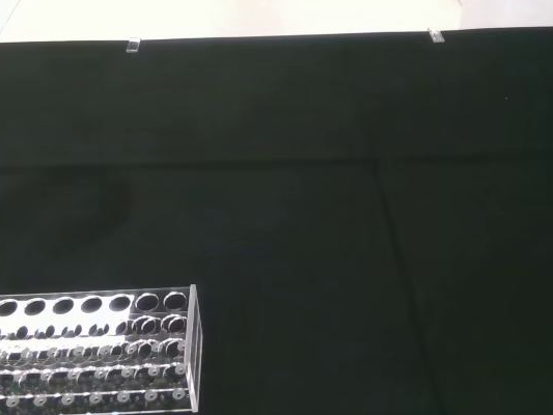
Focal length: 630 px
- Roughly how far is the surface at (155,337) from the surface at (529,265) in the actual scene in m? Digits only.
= 0.398
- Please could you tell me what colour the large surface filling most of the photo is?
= Black, or very dark green.
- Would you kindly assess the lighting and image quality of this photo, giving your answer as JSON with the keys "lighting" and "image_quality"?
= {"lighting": "uneven, with a very bright strip along the top and strong reflections at the lower left, while the rest is dark", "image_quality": "somewhat soft and low in detail, with overexposed highlights"}
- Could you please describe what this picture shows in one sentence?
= A clear, tiered rack with rows of round holes sits at the lower left in front of a dark, creased surface that has two small clips along its top edge, with a bright area beyond it.
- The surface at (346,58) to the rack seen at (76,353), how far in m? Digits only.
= 0.652
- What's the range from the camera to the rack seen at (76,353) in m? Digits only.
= 0.551
